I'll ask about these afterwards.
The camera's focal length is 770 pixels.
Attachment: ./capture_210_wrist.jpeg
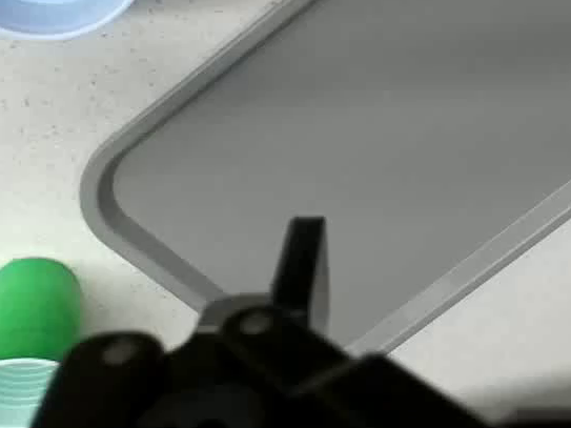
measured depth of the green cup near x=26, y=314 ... 50 cm.
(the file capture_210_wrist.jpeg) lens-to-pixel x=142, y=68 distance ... 49 cm.
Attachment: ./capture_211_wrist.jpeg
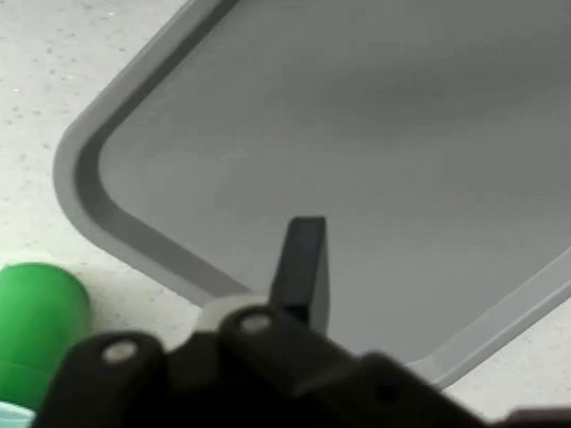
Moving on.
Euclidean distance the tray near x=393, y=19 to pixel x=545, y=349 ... 29 cm.
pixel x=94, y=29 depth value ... 39 cm.
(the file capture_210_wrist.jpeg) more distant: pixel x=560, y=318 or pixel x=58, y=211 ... Pixel x=560, y=318.
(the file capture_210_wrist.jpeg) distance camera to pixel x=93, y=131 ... 51 cm.
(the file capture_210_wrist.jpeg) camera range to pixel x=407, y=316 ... 66 cm.
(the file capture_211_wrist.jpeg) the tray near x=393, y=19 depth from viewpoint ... 39 cm.
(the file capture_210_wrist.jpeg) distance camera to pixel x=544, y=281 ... 68 cm.
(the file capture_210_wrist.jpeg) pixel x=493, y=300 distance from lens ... 68 cm.
